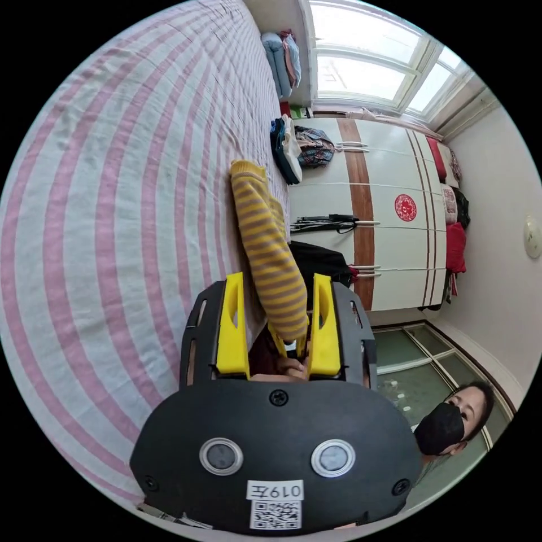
farther target (pixel column 289, row 136, pixel column 250, row 309): pixel column 289, row 136
greater camera distance (pixel column 365, row 208, pixel column 271, row 131): pixel column 365, row 208
less depth (pixel column 392, row 393 vs pixel column 228, row 218): pixel column 228, row 218
pixel column 389, row 280 range from camera (inches): 66
estimated 3D distance, pixel column 389, row 280 to pixel column 250, row 309 (inches): 80
